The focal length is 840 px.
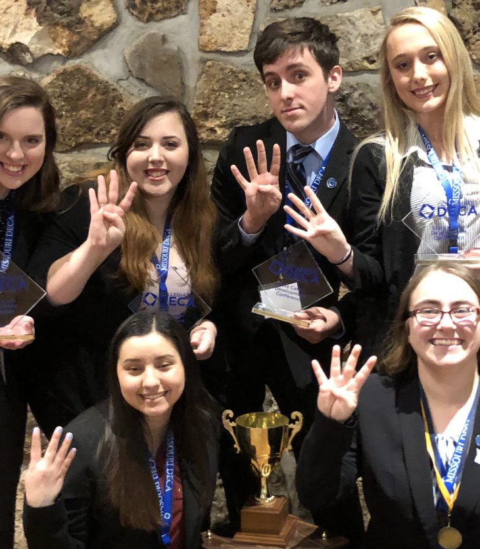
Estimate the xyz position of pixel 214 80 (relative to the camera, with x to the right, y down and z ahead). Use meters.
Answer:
(-0.09, -0.68, 2.94)

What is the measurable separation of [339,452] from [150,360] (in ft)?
1.68

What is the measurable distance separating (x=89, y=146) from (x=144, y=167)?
0.64 meters

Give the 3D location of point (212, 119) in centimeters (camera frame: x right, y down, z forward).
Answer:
(-10, -54, 296)

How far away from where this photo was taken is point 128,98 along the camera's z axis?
2.97 metres

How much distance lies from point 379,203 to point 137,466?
38.3 inches

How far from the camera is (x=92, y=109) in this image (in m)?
2.97

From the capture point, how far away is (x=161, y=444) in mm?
2146

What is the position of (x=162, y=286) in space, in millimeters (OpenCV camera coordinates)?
(-222, 35, 2400)

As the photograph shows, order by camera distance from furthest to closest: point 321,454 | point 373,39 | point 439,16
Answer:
point 373,39 > point 439,16 > point 321,454

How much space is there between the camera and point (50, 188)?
7.98 ft

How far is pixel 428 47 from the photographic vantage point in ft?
7.59

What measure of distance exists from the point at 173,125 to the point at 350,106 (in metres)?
0.71

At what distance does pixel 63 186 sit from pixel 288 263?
42.8 inches

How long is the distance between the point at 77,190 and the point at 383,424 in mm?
1123

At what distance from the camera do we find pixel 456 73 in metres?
2.31

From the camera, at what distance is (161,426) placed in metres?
2.15

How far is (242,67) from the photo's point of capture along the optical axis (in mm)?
2916

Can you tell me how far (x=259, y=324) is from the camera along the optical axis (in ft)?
8.23

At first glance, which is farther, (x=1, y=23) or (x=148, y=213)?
(x=1, y=23)

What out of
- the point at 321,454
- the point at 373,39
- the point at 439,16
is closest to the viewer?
the point at 321,454

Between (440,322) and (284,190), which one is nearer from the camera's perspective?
(440,322)

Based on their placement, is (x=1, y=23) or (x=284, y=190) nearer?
(x=284, y=190)
